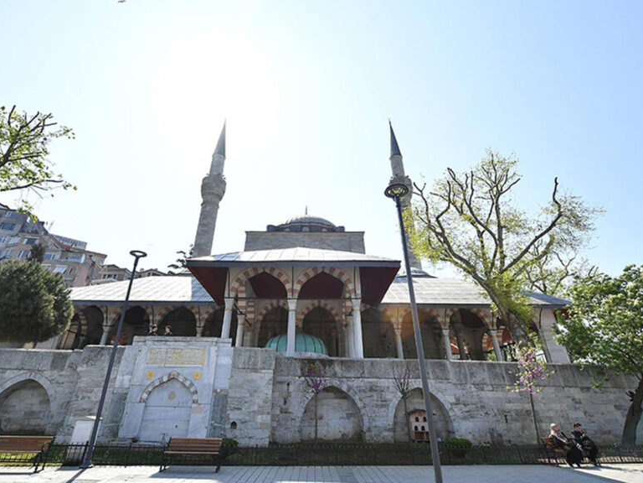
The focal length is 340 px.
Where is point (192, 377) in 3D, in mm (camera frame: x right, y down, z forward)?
(-3818, 3990, 9783)

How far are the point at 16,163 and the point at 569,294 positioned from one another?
878 inches

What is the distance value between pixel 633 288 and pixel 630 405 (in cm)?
383

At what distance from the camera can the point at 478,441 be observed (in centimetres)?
1094

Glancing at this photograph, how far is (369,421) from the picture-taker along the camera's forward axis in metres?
10.6

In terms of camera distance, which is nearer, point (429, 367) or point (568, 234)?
point (429, 367)

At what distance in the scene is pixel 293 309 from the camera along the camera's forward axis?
13.4 metres

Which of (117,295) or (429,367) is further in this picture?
(117,295)

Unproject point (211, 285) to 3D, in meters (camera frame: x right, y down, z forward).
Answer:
(-4.97, 1.97, 15.00)

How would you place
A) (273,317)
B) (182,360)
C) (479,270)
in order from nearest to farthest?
(182,360), (479,270), (273,317)

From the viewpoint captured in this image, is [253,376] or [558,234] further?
[558,234]

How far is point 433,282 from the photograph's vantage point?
71.5 ft

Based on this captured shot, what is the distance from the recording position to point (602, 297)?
12677 mm

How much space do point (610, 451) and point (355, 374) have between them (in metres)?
7.35

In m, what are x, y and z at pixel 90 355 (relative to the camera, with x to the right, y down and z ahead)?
(-7.31, 3.58, 10.38)

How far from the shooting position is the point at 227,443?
28.9 ft

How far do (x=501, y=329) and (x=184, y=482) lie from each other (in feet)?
69.4

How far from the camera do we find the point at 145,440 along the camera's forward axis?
9037mm

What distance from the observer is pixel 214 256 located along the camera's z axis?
1400cm

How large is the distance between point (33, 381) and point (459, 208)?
18.3 metres

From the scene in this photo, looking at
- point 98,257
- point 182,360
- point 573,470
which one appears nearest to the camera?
point 573,470

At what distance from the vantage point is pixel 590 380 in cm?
1227

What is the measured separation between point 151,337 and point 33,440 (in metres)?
3.59
